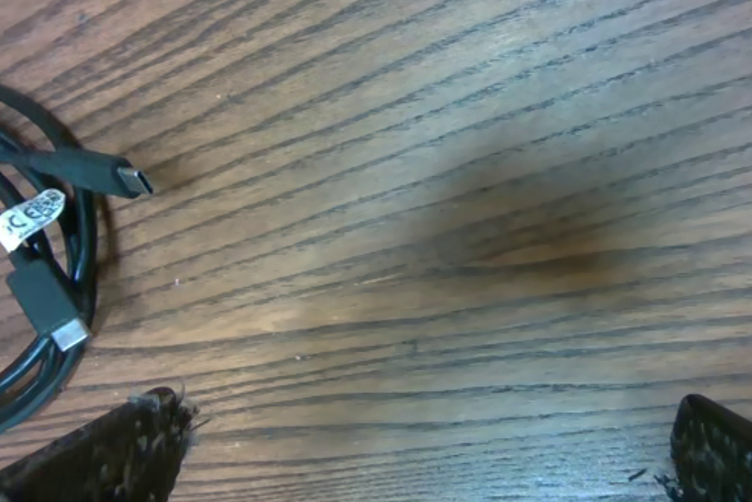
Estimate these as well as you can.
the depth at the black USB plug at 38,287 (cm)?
14.7 cm
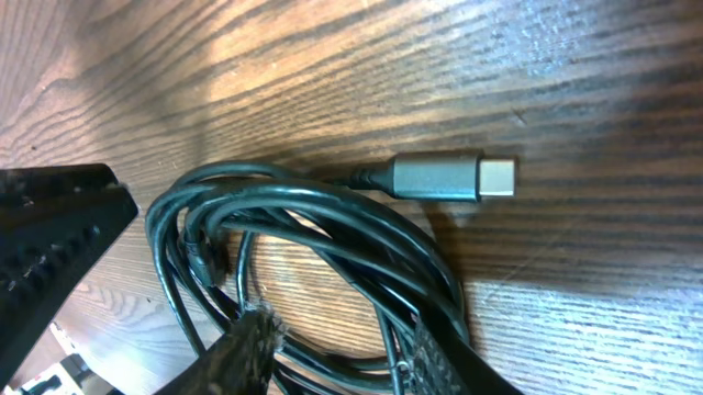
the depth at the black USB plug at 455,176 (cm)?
8.3 cm
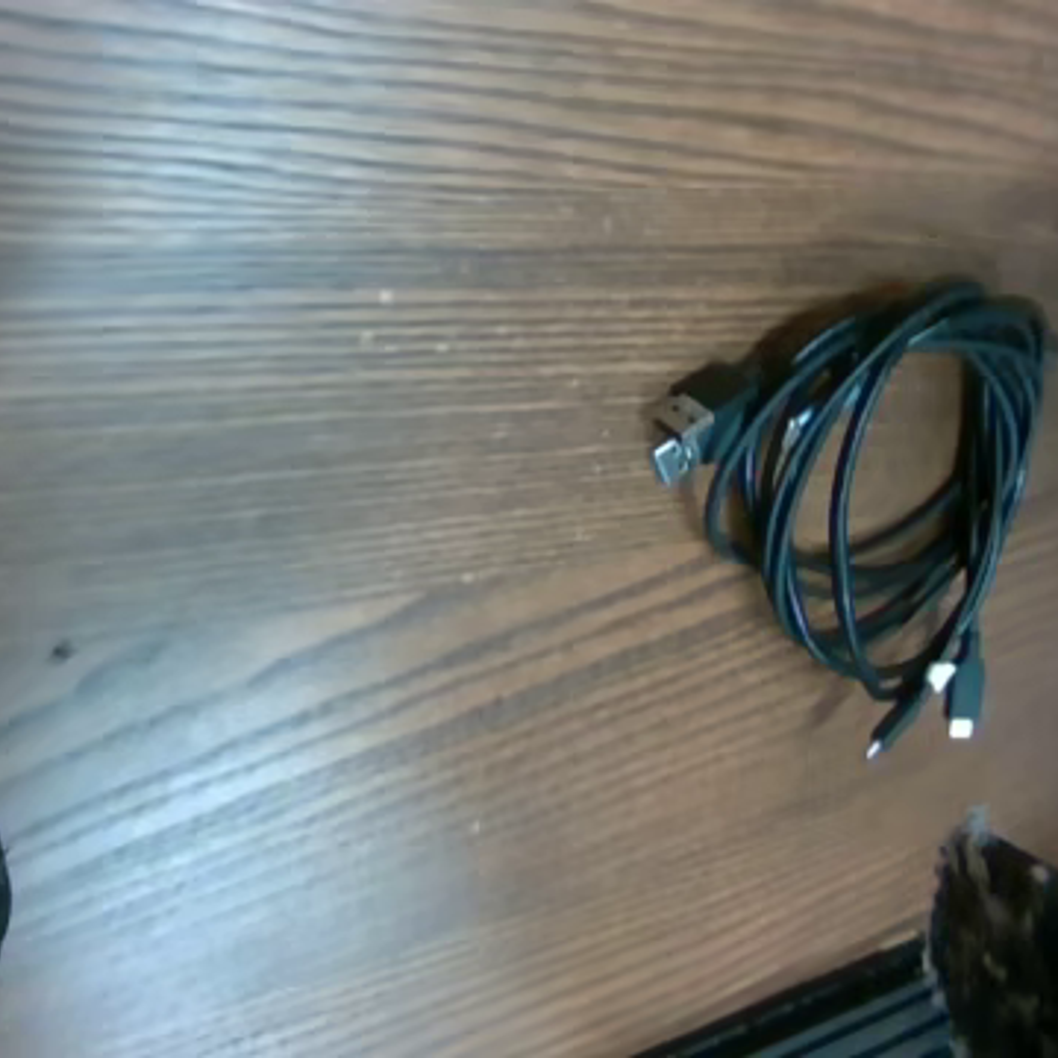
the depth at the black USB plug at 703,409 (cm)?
26.7 cm
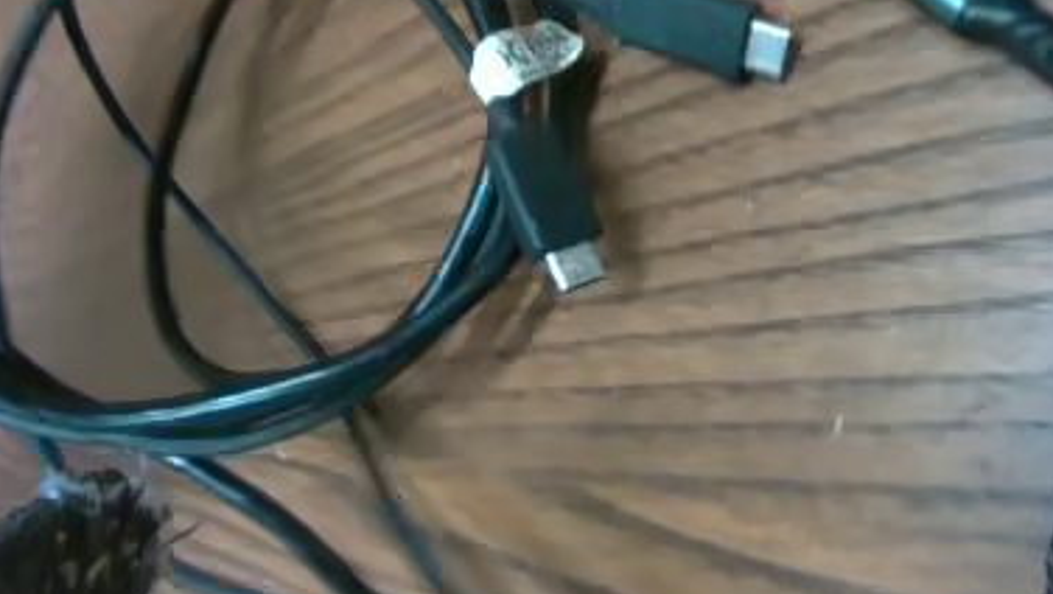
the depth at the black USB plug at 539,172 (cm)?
14.1 cm
